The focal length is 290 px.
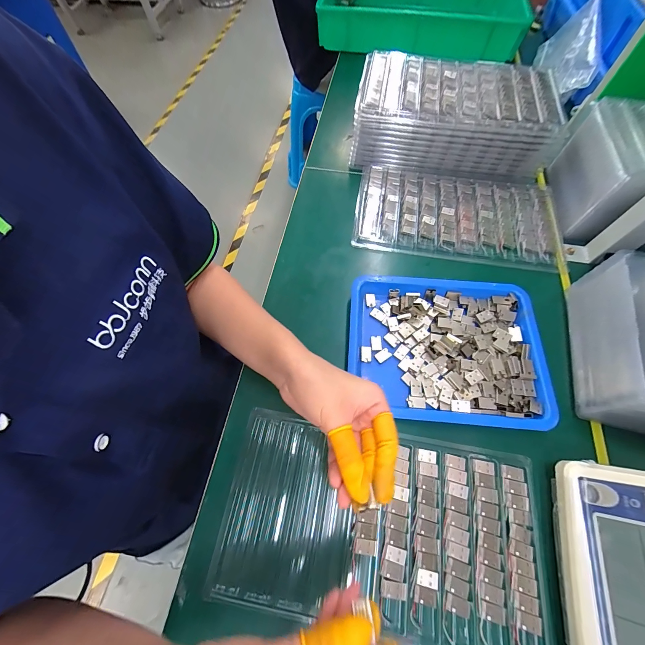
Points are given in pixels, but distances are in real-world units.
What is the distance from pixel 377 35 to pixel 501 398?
742 mm

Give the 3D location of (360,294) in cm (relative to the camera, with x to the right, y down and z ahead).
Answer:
(4.8, -3.5, 37.3)

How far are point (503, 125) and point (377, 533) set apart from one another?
0.531 metres

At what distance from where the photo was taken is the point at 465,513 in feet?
0.912

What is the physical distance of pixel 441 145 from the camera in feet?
1.470

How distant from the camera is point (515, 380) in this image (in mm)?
321

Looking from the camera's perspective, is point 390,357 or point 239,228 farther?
point 239,228

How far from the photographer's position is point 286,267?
407mm

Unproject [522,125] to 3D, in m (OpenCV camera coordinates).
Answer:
(0.277, -0.272, 0.406)

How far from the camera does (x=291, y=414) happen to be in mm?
326

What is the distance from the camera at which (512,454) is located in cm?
30.6

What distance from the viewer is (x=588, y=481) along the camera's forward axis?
0.860 feet

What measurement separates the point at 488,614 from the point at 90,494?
327mm

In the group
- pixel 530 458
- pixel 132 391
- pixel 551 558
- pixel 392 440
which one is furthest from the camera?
pixel 530 458

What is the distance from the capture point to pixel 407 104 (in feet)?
1.440

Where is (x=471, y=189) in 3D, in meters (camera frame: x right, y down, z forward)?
(0.236, -0.210, 0.464)

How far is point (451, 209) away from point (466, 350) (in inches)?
9.06

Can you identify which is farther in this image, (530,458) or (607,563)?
(530,458)

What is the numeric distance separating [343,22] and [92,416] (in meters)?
0.851

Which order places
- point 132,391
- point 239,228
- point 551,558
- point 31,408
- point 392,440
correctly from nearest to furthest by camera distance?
point 31,408 < point 132,391 < point 392,440 < point 551,558 < point 239,228

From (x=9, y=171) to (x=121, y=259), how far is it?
66 millimetres

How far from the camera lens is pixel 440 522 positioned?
27.6 cm

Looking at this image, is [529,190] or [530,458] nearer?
[530,458]
